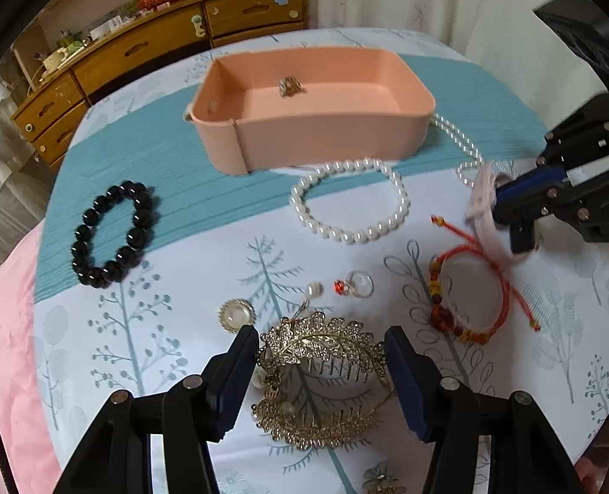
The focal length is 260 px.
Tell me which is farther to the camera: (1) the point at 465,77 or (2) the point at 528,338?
(1) the point at 465,77

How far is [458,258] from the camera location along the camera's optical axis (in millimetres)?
149

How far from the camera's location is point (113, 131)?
24.1 cm

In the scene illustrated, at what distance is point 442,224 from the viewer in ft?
0.525

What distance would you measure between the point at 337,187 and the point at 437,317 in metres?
0.105

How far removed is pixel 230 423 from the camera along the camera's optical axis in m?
0.069

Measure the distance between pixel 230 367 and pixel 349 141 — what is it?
0.496 ft

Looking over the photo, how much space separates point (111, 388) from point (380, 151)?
0.813 feet

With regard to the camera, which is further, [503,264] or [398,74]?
[398,74]

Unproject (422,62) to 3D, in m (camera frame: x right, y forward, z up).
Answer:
(0.163, 0.284, 0.270)

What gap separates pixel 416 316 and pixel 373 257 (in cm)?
4.3

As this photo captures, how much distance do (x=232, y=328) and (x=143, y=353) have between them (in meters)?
0.063

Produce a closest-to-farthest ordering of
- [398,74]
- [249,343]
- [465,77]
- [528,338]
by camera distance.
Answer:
[249,343] < [528,338] < [398,74] < [465,77]

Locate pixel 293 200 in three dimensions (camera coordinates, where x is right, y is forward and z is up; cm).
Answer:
(-0.7, 16.8, 3.0)

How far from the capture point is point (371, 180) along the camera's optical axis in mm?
179

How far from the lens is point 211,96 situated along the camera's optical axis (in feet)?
0.622

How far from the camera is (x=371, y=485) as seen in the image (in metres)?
0.094

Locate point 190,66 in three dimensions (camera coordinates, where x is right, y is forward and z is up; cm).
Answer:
(-17.3, 30.0, 27.4)

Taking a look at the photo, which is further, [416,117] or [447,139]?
[447,139]

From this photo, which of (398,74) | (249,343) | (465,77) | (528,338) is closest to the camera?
(249,343)

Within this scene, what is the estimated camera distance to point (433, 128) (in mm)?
208

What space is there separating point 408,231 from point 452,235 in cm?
3.3

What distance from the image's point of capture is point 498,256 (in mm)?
139
